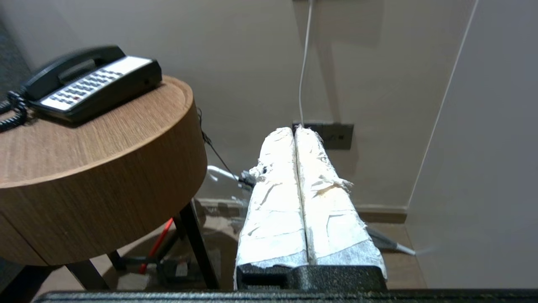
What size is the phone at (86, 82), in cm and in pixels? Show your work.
True span ≈ 21.1 cm
Opposite edges: (33, 109), (138, 56)
Span in pixels = √((138 - 33)² + (109 - 56)²) = 118 px
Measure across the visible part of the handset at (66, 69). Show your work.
True span ≈ 19.2 cm
Opposite edges: (21, 92), (115, 45)
Span in pixels = √((115 - 21)² + (92 - 45)²) = 105 px
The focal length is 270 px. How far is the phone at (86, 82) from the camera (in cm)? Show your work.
Depth = focal length × true span / span in pixels = 270 × 21.1 / 118 = 48.3 cm
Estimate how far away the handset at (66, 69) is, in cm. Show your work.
Depth = focal length × true span / span in pixels = 270 × 19.2 / 105 = 49.4 cm
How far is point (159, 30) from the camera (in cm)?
65.5
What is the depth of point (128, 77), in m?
0.512
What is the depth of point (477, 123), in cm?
54.7
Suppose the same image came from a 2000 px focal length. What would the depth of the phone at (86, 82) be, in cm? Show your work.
Depth = focal length × true span / span in pixels = 2000 × 21.1 / 118 = 357.6 cm
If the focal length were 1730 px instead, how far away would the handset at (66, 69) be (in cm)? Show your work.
Depth = focal length × true span / span in pixels = 1730 × 19.2 / 105 = 316.3 cm
